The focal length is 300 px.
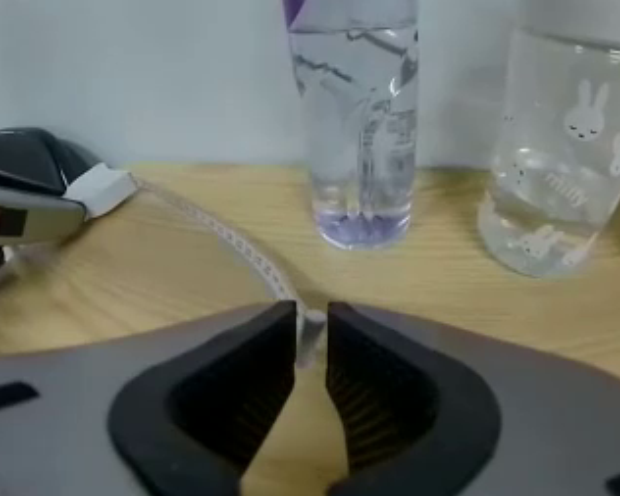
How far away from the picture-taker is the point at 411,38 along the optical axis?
3.78 inches

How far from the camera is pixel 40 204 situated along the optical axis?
0.167 m

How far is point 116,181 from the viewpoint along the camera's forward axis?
0.218 m

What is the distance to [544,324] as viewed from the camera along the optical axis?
0.405 ft

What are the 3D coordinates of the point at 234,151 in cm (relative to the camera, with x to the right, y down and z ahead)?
(-7.0, -8.5, 25.4)

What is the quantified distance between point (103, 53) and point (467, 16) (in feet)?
1.063

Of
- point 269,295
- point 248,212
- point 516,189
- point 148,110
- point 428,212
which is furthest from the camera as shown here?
point 148,110

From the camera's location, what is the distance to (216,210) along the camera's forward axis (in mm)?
215

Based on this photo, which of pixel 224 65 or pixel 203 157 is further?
pixel 203 157

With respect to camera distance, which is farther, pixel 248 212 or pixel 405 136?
pixel 248 212

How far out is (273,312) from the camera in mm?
107

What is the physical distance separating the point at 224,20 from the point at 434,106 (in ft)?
0.556

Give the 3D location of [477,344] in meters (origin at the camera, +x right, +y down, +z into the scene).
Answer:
(0.049, 0.030, 0.083)

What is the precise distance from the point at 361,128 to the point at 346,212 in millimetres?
53

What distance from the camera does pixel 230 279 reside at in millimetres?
171

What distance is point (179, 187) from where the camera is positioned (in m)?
0.242

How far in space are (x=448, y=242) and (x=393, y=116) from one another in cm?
8.6

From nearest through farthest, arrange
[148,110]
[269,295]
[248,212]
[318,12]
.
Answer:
[318,12] < [269,295] < [248,212] < [148,110]

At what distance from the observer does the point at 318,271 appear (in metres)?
0.168

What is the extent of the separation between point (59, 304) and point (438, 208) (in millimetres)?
253

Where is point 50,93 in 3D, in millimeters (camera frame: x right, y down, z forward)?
(-338, -174, 269)

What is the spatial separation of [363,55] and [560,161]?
0.313 feet

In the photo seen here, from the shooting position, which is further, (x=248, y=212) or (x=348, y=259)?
(x=248, y=212)
